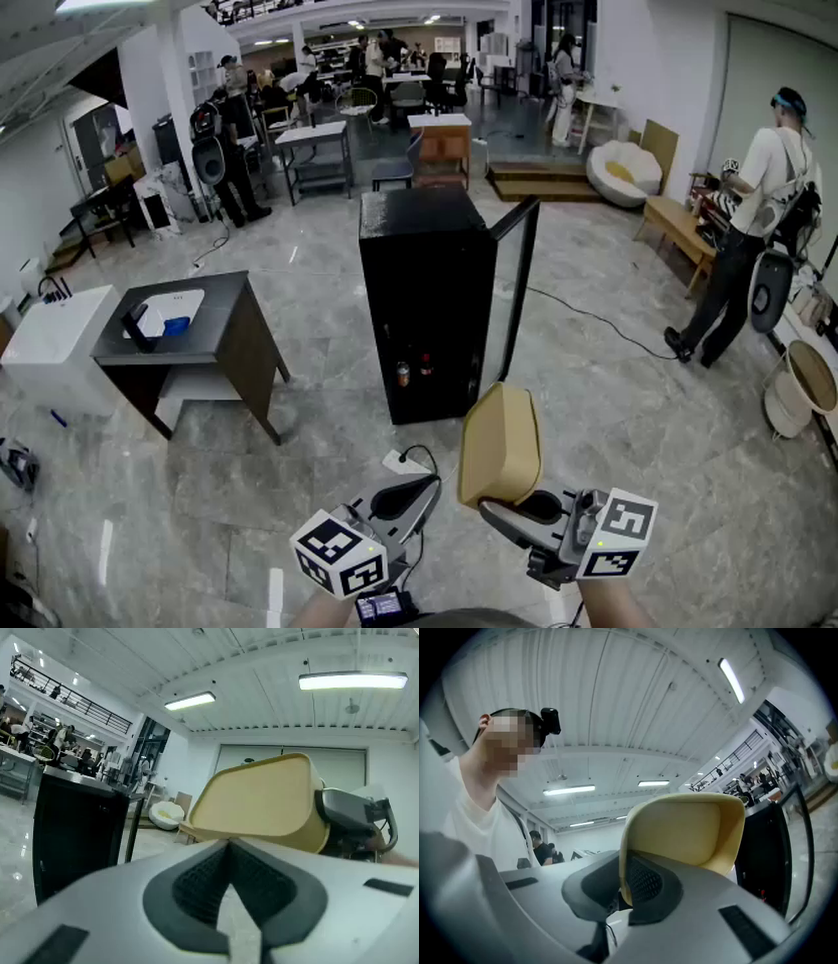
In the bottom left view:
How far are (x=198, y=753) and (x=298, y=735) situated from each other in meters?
2.664

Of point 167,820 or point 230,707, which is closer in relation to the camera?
point 230,707

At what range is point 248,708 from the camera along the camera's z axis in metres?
2.433

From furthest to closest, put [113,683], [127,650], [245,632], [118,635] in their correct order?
[113,683]
[127,650]
[118,635]
[245,632]

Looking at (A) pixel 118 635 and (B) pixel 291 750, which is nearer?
(A) pixel 118 635

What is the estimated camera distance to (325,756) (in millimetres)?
2446

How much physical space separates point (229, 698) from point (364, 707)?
7.379 ft

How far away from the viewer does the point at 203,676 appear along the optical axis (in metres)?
1.732

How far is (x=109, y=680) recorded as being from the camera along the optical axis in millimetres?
2399

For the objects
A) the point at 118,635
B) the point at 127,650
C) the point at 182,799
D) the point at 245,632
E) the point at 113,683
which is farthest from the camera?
the point at 182,799

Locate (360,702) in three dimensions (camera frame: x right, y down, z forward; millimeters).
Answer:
(2129, -1211, 1249)

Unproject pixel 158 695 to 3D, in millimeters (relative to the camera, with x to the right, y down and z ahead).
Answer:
(-1046, -1892, 2470)

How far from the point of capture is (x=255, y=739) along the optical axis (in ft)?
10.501

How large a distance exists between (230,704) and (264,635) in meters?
1.515

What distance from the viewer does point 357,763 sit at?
6.801 ft

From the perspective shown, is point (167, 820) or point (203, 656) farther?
point (167, 820)

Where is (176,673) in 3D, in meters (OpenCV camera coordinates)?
(-0.593, -1.944, 1.934)

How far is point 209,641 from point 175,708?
1.416m

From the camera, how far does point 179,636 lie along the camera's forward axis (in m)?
1.202

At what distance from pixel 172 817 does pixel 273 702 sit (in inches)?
134.22

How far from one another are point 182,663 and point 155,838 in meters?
3.115

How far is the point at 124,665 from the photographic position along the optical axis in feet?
6.362

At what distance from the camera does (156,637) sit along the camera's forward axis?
1.257 metres
